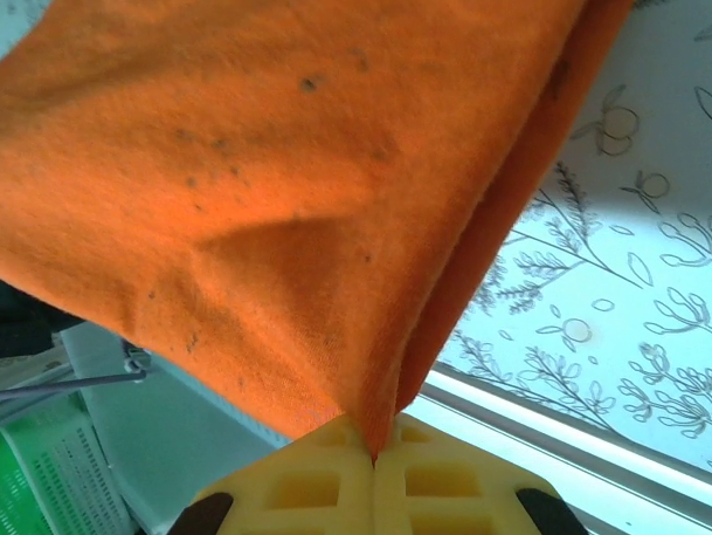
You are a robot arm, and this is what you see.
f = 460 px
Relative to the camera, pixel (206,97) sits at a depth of 15.7 cm.
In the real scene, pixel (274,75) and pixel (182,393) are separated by 36.3 cm, point to point.
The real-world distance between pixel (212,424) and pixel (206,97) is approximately 33.1 cm.
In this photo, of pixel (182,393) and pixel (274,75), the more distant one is pixel (182,393).
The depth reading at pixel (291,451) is 7.6 cm.
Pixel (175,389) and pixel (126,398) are 17.7 cm apart.
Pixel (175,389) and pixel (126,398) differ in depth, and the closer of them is pixel (175,389).
